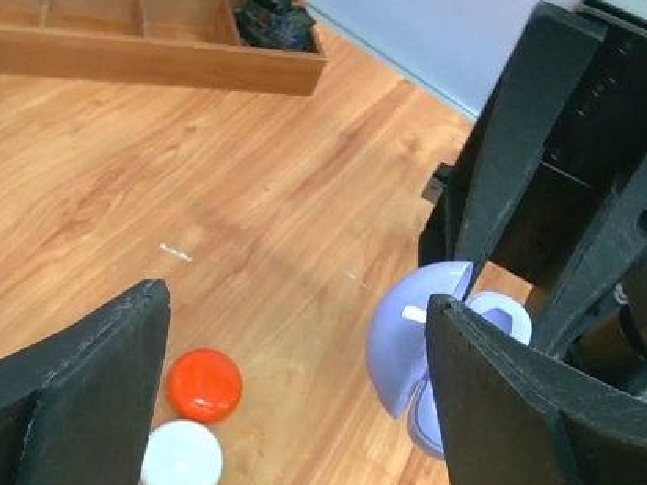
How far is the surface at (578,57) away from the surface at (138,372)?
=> 14.9 centimeters.
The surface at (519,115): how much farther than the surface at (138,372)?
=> 6.4 centimeters.
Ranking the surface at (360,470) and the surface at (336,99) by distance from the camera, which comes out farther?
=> The surface at (336,99).
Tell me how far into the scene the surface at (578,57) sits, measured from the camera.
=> 18.0 centimeters.
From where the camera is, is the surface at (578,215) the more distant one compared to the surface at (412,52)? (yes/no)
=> No.
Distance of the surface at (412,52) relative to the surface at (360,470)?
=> 55.6 centimeters.
